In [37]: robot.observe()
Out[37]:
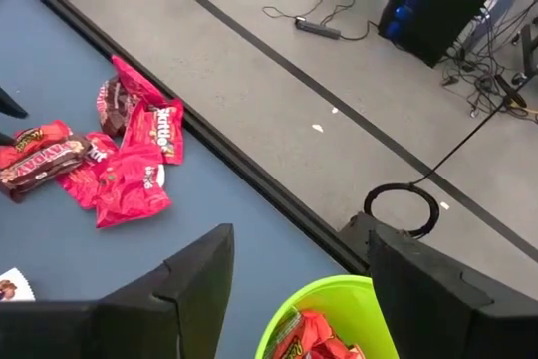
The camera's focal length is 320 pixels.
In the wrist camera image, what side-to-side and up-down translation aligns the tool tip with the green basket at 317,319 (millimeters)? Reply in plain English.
26 mm to the right and 153 mm down, then it's aligned.
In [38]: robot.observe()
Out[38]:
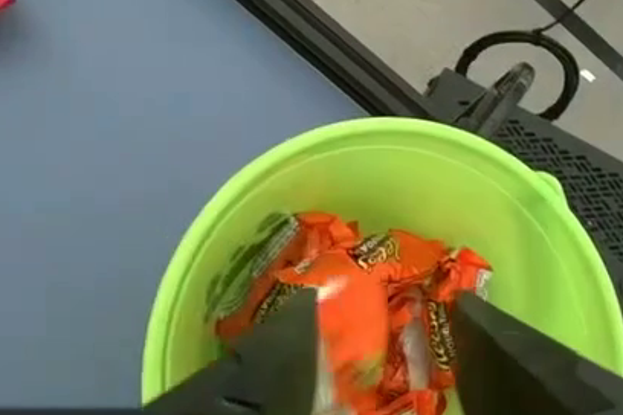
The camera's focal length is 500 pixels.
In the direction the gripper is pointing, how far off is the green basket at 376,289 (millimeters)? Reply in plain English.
Still 68 mm.
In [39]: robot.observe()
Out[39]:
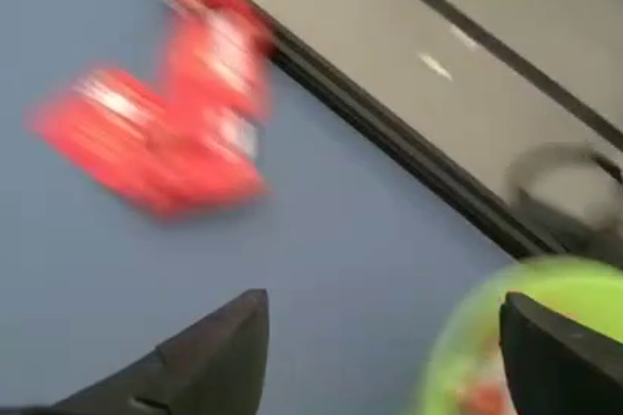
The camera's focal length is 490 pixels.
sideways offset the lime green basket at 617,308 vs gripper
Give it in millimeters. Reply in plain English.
Just about 121 mm to the right.
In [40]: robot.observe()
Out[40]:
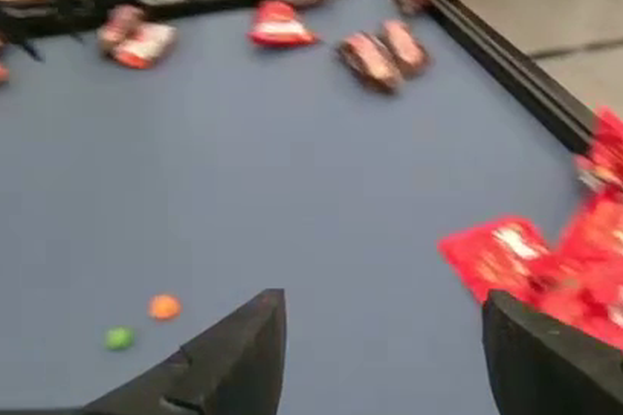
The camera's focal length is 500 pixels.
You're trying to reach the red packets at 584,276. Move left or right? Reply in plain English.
Right, that's it.
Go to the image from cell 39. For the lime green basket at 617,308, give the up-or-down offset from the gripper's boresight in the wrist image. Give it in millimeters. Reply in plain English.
Jog 65 mm down.
